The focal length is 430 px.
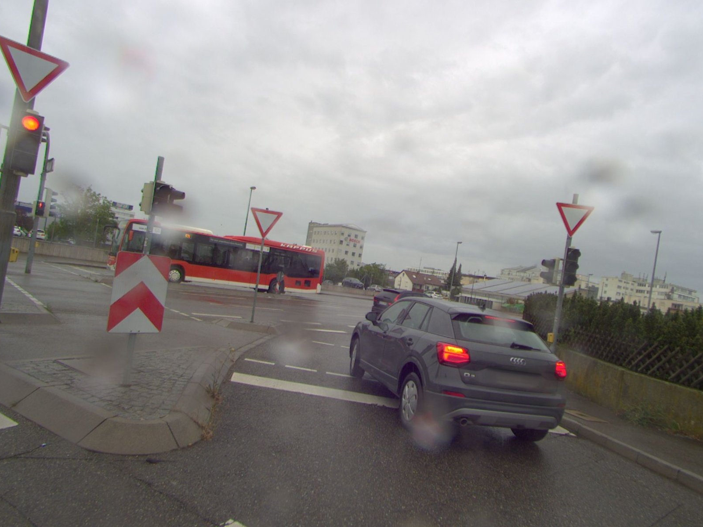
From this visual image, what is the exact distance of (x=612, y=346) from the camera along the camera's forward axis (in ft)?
28.5

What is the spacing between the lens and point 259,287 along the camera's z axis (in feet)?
85.8

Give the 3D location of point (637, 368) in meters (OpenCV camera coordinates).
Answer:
(5.13, 1.81, 7.49)

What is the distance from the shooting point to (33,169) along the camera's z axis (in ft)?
20.8

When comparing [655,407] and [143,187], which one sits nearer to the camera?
[655,407]

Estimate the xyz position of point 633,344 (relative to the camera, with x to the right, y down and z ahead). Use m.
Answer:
(5.36, 1.49, 7.96)

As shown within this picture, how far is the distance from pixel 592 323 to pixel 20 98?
11344mm

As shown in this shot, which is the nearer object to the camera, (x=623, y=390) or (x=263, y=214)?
(x=623, y=390)

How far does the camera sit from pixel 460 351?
14.4 ft

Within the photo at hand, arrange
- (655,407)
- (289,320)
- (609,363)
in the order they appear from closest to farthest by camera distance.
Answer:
1. (655,407)
2. (609,363)
3. (289,320)

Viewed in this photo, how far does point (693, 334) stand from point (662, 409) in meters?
1.29

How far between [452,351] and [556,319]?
278 inches

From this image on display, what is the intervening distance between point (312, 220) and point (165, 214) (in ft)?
13.3

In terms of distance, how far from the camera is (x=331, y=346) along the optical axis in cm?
1058

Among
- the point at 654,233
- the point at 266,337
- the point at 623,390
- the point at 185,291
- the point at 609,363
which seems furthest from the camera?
the point at 654,233

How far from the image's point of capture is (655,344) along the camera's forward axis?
23.7 ft

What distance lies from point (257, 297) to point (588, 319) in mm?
16994

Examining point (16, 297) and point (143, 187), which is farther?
point (16, 297)

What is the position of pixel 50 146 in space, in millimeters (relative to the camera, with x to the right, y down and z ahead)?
(-4435, -1661, 6665)

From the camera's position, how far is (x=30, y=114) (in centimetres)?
633

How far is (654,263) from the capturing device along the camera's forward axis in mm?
28624

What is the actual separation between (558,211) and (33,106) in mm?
9708

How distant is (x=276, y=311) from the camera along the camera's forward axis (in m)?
17.6
